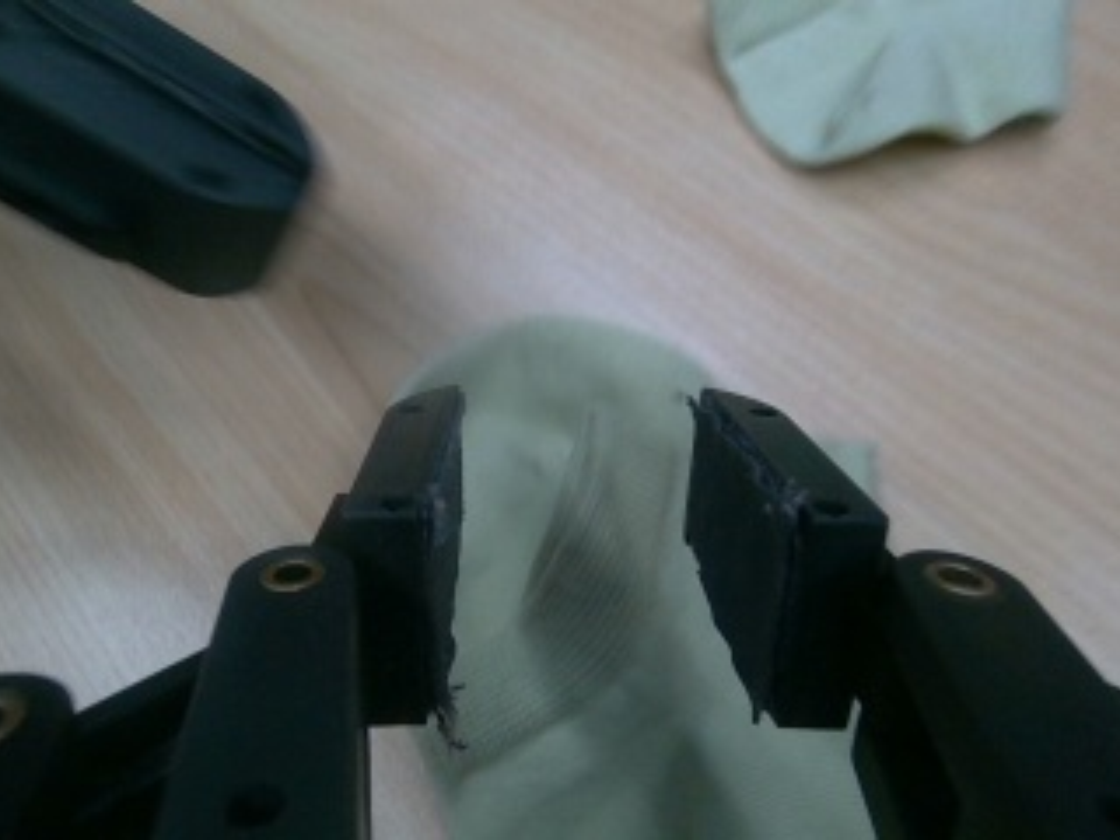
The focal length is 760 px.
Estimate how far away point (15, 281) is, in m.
0.184
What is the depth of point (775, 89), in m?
0.196
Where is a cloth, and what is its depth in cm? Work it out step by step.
Position in the image: (855, 75)
Edge pixels: (733, 84), (1065, 84)
Span in pixels = 1065 - 733 = 332 px
Physical span: about 7.8 cm
Depth = focal length * physical span / span in pixels = 760 * 7.8 / 332 = 17.9 cm
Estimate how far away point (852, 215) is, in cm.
18.1
